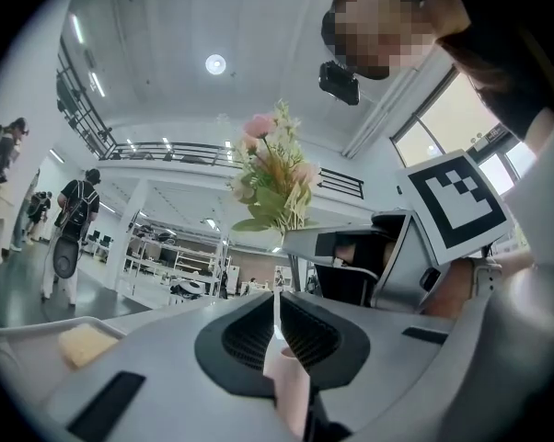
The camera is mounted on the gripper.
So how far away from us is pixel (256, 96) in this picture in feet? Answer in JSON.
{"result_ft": 11.3}
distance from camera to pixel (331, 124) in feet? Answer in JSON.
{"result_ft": 12.7}
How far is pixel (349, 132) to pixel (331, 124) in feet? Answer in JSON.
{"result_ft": 2.3}
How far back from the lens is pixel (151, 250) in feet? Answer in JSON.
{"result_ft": 20.6}
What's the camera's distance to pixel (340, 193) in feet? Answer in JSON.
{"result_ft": 9.4}
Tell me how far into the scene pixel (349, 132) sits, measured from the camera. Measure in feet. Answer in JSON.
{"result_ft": 13.1}
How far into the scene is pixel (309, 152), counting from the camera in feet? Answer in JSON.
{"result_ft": 12.5}
